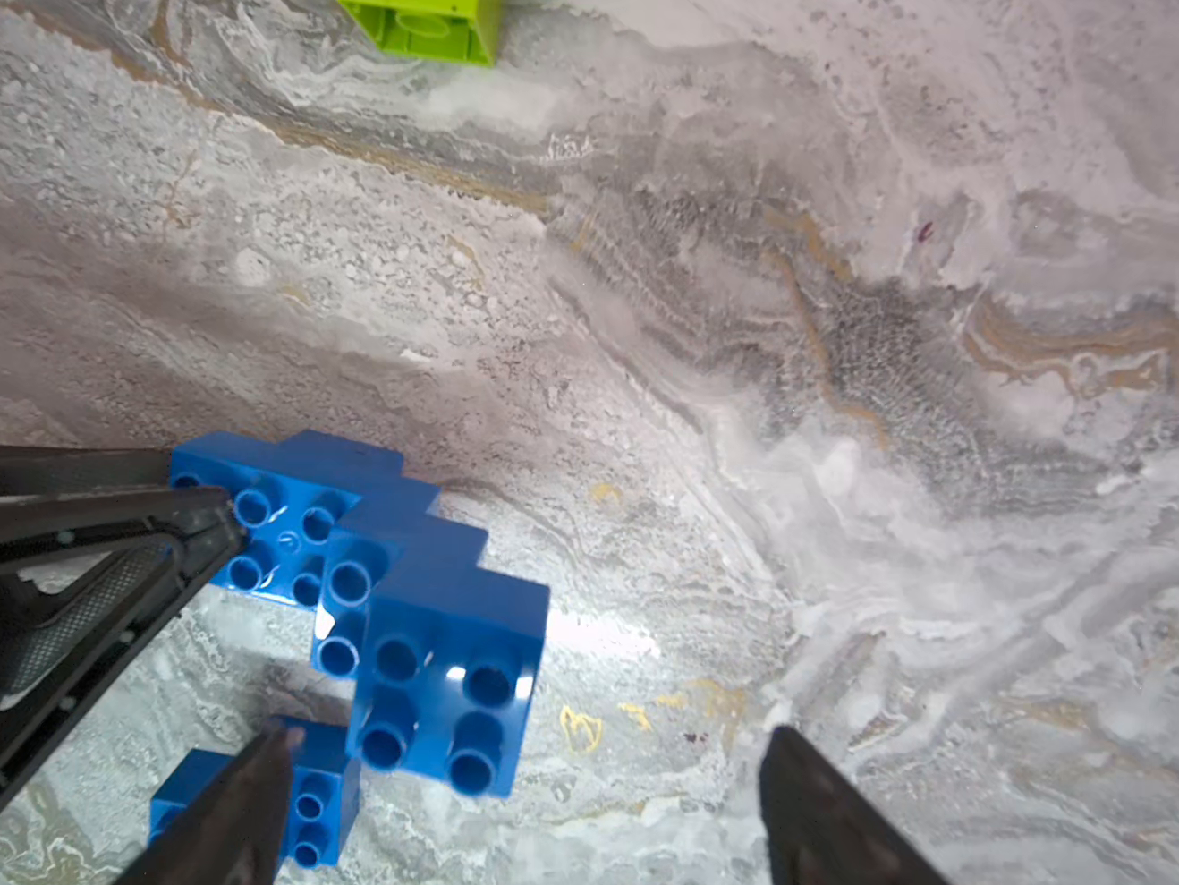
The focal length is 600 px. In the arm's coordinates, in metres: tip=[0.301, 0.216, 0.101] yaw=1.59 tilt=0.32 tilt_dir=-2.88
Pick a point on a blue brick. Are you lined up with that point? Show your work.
Blue brick: at (428, 628)
Spot straight below the gripper: (524, 727)
Error right in the image ≈ -0.017 m
Error up in the image ≈ 0.016 m
Image right, in the arm's axes = (cos(yaw), sin(yaw)) = (cos(1.59), sin(1.59)) = (-0.019, 1.000)
Image up, in the arm's axes = (-sin(yaw), cos(yaw)) = (-1.000, -0.019)
Move = error right × image right + error up × image up = -0.017 × (-0.019, 1.000) + 0.016 × (-1.000, -0.019) = (-0.016, -0.017) m
Goal = tip + move = (0.301, 0.216) + (-0.016, -0.017) = (0.285, 0.199) m
Length of the move = √((-0.016)² + (-0.017)²) = 0.023 m
Lined up (within 0.02 m)? 0.023 ≥ 0.02, so no
